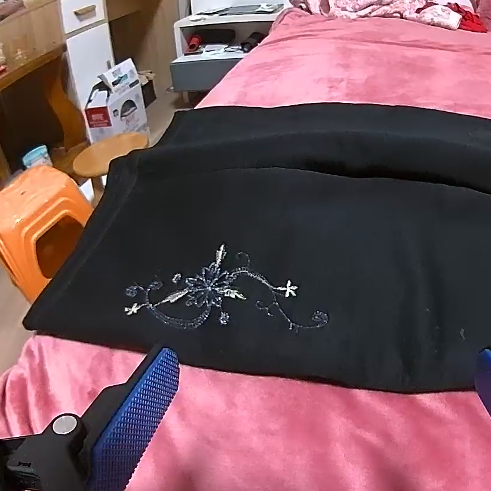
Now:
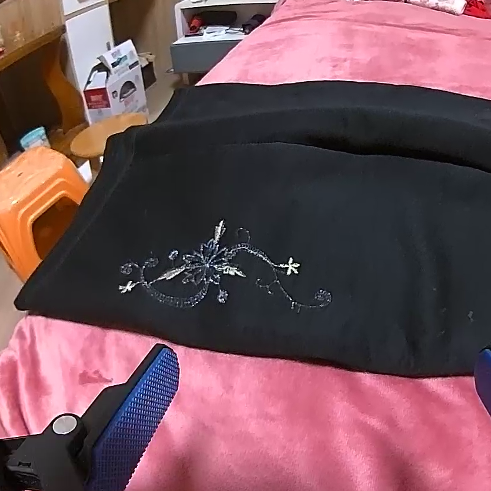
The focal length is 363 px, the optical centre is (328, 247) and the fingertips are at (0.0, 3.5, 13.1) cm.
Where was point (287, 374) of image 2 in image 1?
[287, 392]
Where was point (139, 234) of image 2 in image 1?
[143, 257]
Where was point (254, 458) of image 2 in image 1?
[257, 471]
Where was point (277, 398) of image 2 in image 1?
[278, 414]
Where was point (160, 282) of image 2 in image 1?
[165, 305]
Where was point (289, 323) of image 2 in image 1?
[288, 343]
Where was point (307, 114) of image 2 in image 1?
[304, 139]
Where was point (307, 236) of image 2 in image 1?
[305, 259]
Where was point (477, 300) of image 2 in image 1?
[471, 317]
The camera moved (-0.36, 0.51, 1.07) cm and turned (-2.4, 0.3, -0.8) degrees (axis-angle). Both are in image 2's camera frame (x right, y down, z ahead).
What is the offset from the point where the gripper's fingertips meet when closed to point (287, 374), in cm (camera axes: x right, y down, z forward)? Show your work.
In image 1: (287, 392)
Lens distortion: small
Without the rotation = (287, 392) rotated by (2.4, -0.3, 0.8) degrees = (284, 374)
Parallax in x = 284 - 287 = -3 px, too small to triangulate
Depth by eye: about 21.6 cm
Right of the camera: about -2.6 cm
Down from the camera: about 8.0 cm
From the fingertips = (right, down, depth) - fingertips = (-2.6, 8.0, 21.6) - (0.0, 3.5, 13.1) = (-2.6, 4.5, 8.5) cm
Between the fingers? no
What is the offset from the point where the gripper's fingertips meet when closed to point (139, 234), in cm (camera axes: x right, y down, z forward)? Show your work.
In image 1: (143, 257)
Lens distortion: too large to triangulate
Depth by eye: about 26.2 cm
Right of the camera: about -15.1 cm
Down from the camera: about -1.1 cm
From the fingertips = (right, down, depth) - fingertips = (-15.1, -1.1, 26.2) - (0.0, 3.5, 13.1) = (-15.1, -4.6, 13.1) cm
Between the fingers? no
